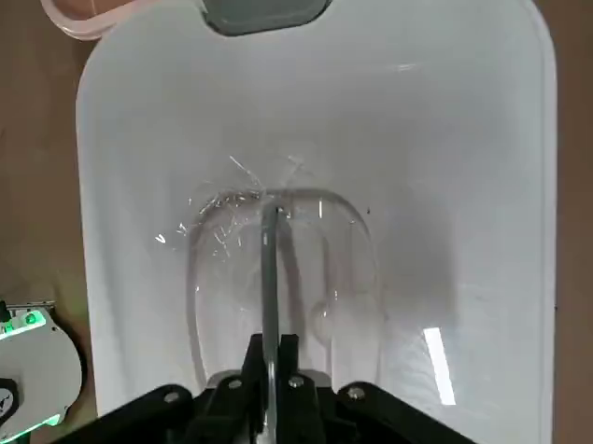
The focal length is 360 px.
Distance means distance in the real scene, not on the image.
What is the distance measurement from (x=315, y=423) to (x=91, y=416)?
2.076 feet

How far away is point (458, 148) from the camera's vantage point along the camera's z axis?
0.18m

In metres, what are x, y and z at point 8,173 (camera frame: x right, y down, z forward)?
(-0.451, -0.076, 0.564)

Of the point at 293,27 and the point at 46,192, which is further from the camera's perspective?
the point at 46,192

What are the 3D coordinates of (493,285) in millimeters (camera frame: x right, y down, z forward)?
(97, 31, 176)

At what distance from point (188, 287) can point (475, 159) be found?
0.548 ft

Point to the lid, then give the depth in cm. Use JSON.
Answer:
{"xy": [446, 230], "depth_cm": 18.1}

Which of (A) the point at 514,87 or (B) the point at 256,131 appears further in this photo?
(B) the point at 256,131

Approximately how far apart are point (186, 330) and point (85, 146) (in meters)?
0.12

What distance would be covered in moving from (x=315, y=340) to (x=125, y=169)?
0.476 ft

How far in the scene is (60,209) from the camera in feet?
1.75

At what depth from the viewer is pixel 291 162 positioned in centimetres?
19.4

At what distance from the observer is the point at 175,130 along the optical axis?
0.21 m

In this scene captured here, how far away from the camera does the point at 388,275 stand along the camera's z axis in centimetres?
18.8

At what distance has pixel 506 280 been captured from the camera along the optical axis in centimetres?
17.5

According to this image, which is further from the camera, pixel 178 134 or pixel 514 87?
pixel 178 134

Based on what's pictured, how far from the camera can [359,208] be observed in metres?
0.19

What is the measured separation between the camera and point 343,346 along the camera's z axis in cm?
18.7
